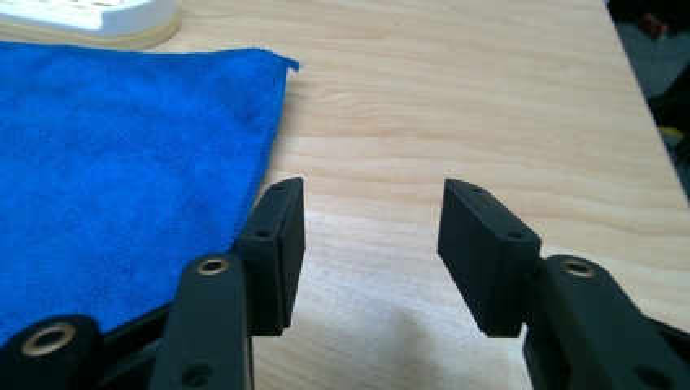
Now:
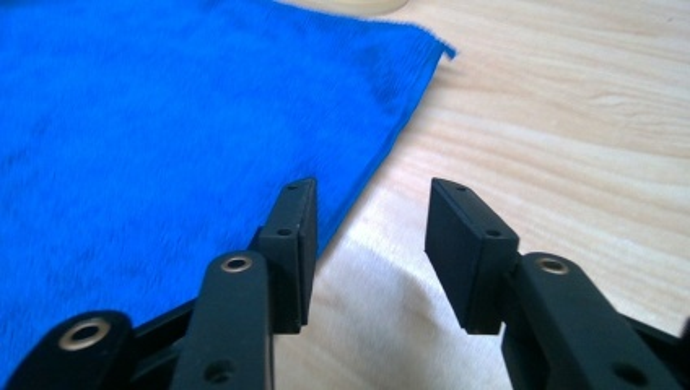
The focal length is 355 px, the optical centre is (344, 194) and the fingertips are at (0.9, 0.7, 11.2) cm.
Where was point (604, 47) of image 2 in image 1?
[340, 53]
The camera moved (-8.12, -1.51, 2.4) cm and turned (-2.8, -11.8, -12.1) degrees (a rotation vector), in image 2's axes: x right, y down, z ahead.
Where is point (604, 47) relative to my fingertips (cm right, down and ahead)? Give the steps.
In image 1: (340, 53)
Lens distortion: small
With the camera's turn undone = (340, 53) rotated by (2.8, 11.8, 12.1) degrees = (448, 39)
Parallax in x = 448 - 604 = -156 px
Pixels from centre = 448 - 344 = 104 px
Depth = (focal length · move right - pixels from centre · move ahead) / parallax = (355 · (-8.12) - 104 · 2.4) / (-156) = (-2882.6 - 249.6) / (-156) = -3132.2 / (-156) = 20.1 cm
Right of the camera ≈ 14.9 cm
Down from the camera ≈ -8.4 cm
From the fingertips = (right, down, depth) - fingertips = (14.9, -8.4, 20.1) - (0.9, 0.7, 11.2) = (14.0, -9.1, 8.9) cm
Between the fingers? no
